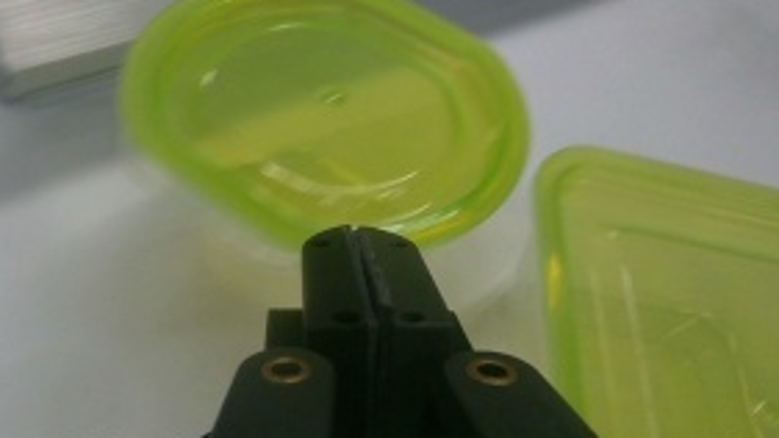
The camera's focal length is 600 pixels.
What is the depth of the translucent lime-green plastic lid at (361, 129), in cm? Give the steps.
True size: about 12.0 cm
Endpoints: (159, 17), (498, 206)
Size in the image = sqrt((498 - 159)^2 + (206 - 17)^2) = 388 px
Distance = focal length * true size / size in the image = 600 * 12.0 / 388 = 18.6 cm
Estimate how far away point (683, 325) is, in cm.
21.7
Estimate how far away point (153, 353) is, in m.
0.177
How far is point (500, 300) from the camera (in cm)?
20.9
